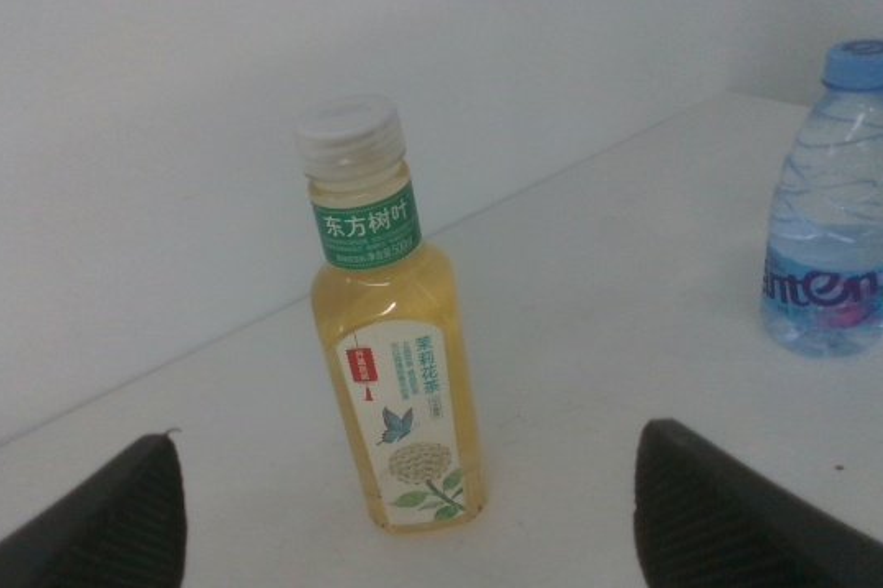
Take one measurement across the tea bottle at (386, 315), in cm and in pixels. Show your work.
True span ≈ 5.7 cm
Edge pixels: (316, 327), (457, 304)
Span in the image = √((457 − 316)² + (327 − 304)²) = 143 px
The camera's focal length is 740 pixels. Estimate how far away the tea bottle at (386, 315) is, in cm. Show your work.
Distance from the camera = focal length × true span / span in the image = 740 × 5.7 / 143 = 29.5 cm
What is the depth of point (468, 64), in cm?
55.9
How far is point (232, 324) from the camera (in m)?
0.546
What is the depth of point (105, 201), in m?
0.463
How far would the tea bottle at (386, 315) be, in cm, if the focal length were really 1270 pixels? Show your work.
Distance from the camera = focal length × true span / span in the image = 1270 × 5.7 / 143 = 50.6 cm
